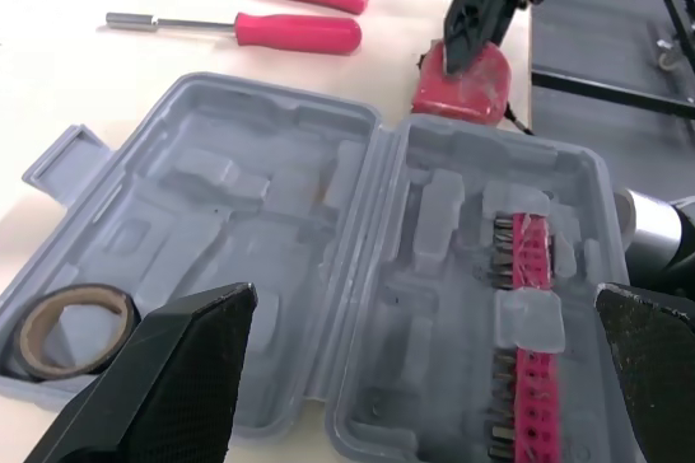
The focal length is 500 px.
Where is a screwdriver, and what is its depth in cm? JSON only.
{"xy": [283, 32], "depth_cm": 35.0}
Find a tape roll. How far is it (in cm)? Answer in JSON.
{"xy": [42, 313], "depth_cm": 19.3}
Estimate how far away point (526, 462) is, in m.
0.173
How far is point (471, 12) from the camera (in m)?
0.308
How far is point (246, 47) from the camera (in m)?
0.354
